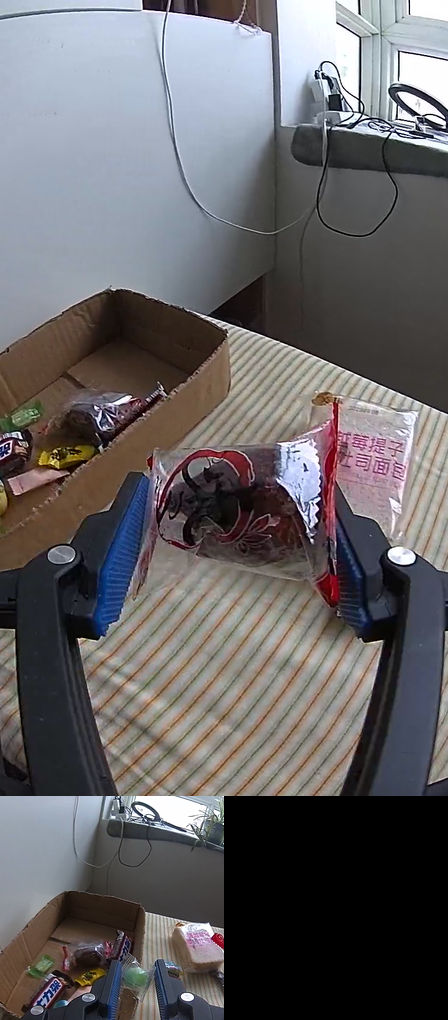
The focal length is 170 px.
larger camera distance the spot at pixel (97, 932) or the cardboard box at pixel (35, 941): The spot at pixel (97, 932).
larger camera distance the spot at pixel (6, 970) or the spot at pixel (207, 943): The spot at pixel (207, 943).
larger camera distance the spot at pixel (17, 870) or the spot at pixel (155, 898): The spot at pixel (155, 898).
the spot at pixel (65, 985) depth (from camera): 20.3 centimeters.
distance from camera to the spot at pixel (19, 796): 20.9 centimeters.
